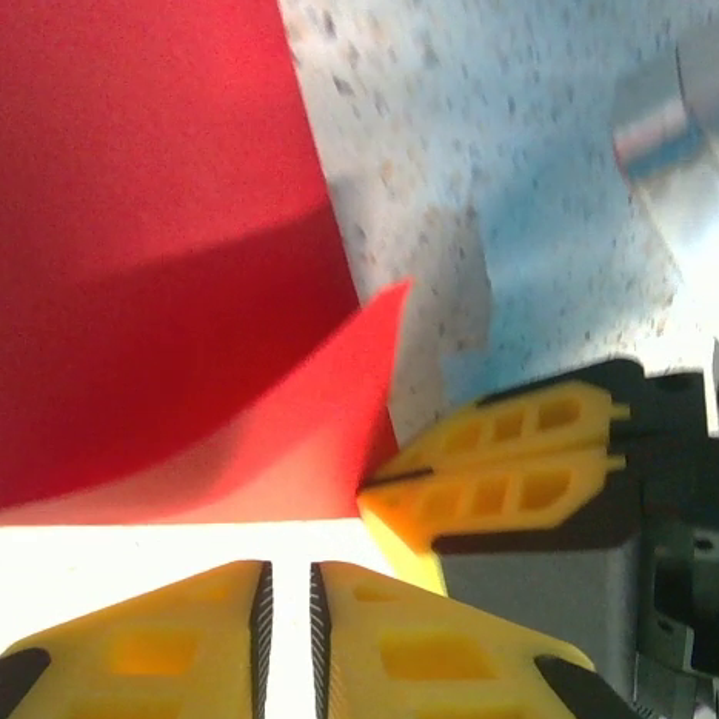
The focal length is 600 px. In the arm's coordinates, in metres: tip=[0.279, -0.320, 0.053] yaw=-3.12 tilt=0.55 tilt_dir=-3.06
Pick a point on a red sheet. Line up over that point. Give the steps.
Red sheet: at (65, 245)
Going straight down, the gripper lands at: (191, 464)
Error right in the picture: about -0.018 m
Error up in the picture: about 0.048 m
Picture right, in the arm's axes = (cos(yaw), sin(yaw)) = (cos(-3.12), sin(-3.12)) = (-1.000, -0.022)
Picture up, in the arm's axes = (-sin(yaw), cos(yaw)) = (0.022, -1.000)
Move = error right * picture right + error up * picture up = -0.018 * (-1.000, -0.022) + 0.048 * (0.022, -1.000) = (0.019, -0.048) m
New position = tip + move = (0.279, -0.320) + (0.019, -0.048) = (0.298, -0.368) m
Distance to move = sqrt(0.019^2 + (-0.048)^2) = 0.052 m
Lined up before the move (within 0.02 m)? 0.052 >= 0.02, so no
